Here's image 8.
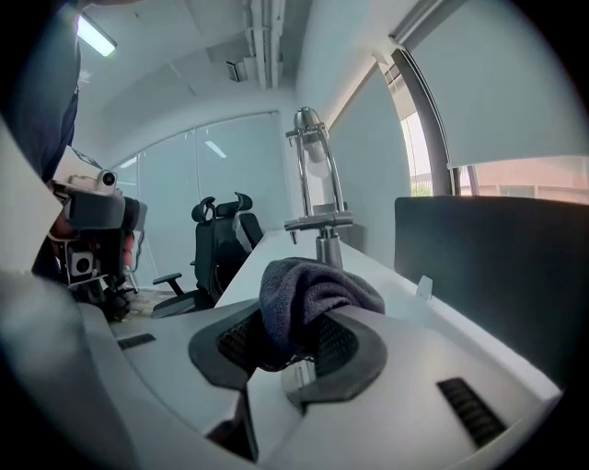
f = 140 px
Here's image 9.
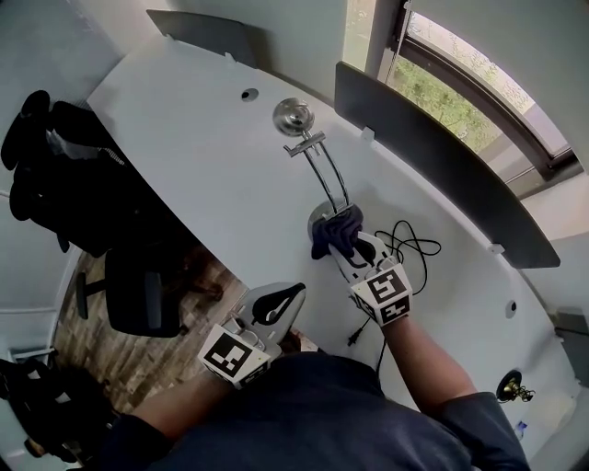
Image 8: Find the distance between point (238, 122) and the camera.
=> 1.48 meters
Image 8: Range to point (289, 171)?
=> 1.67 meters
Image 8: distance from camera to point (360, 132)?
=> 0.69 meters
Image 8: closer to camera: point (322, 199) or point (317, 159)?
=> Point (317, 159)
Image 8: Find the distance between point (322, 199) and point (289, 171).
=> 0.56 meters
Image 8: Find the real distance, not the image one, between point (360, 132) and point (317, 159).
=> 0.76 meters
